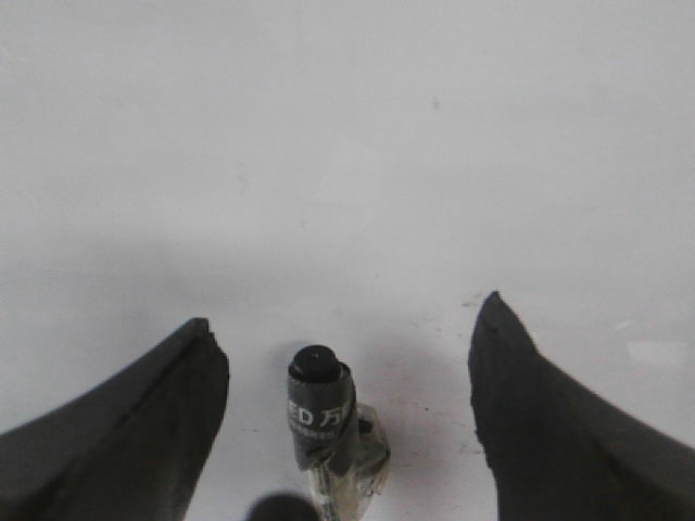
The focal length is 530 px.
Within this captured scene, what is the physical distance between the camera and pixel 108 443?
72 mm

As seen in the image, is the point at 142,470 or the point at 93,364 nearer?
the point at 142,470

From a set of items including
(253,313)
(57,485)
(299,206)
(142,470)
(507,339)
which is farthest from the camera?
(253,313)

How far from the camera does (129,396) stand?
3.28 inches

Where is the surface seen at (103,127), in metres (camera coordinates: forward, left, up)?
(0.154, 0.070, 0.031)

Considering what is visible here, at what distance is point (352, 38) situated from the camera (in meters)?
0.133

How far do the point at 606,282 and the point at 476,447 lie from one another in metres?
0.081

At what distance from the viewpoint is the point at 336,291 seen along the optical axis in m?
0.173

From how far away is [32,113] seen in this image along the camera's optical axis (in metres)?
0.154

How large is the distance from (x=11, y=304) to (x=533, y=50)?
18.9 cm

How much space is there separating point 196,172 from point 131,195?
2.3 cm

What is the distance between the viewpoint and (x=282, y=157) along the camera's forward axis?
152 mm

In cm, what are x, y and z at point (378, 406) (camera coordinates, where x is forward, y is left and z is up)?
(19.5, -1.1, -6.2)

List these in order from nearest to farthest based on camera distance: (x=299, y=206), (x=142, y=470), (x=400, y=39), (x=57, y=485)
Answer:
(x=57, y=485), (x=142, y=470), (x=400, y=39), (x=299, y=206)

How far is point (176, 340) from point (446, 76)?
90 mm

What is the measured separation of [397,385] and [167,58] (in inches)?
5.08

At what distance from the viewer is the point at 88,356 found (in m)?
0.199

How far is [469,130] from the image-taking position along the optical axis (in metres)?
0.142

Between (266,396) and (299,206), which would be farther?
(266,396)

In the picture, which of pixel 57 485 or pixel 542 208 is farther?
pixel 542 208

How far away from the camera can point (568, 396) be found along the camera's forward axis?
0.277 feet

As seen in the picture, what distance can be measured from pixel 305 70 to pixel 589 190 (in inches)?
3.27

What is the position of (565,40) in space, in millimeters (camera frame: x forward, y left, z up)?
(128, -52, 47)
